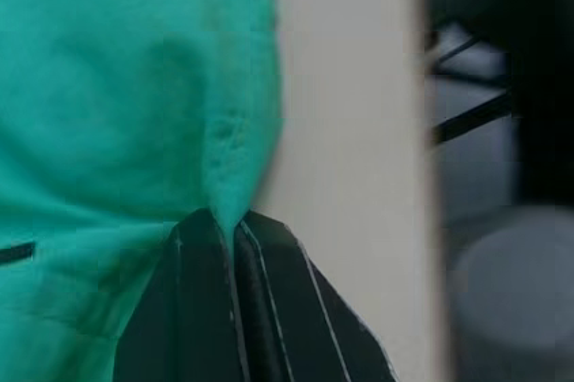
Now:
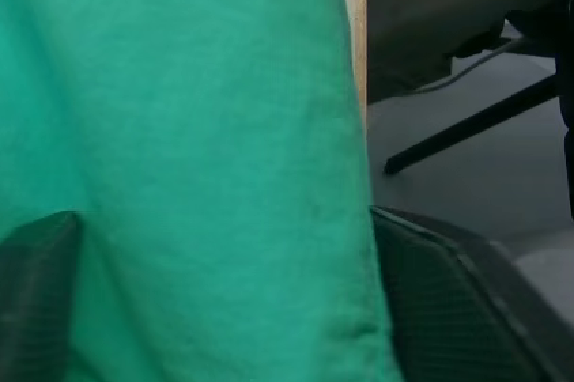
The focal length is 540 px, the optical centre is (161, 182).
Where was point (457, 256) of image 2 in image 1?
on the gripper
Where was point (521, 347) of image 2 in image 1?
on the gripper
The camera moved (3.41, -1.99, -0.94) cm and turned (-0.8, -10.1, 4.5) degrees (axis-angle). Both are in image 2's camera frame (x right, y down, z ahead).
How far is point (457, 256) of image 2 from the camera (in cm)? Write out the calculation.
Match in image 1: it moves with the camera, so can't triangulate
Depth by eye ≈ 7.2 cm
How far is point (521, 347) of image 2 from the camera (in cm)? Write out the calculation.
Match in image 1: it moves with the camera, so can't triangulate
Depth by eye ≈ 6.2 cm
